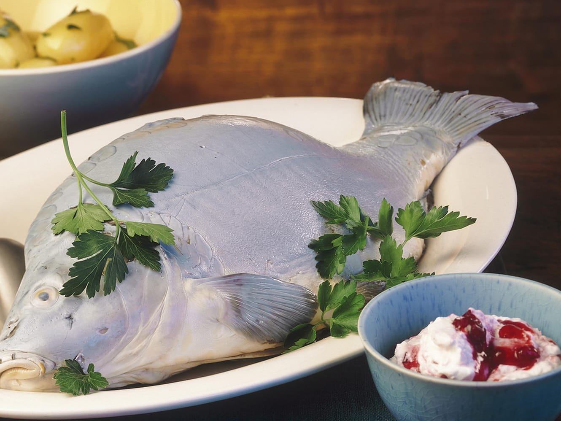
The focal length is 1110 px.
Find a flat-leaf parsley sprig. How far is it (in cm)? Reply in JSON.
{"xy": [374, 270], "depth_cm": 64.2}
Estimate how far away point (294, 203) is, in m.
0.662
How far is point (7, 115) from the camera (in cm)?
86.9
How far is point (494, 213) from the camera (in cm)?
68.3
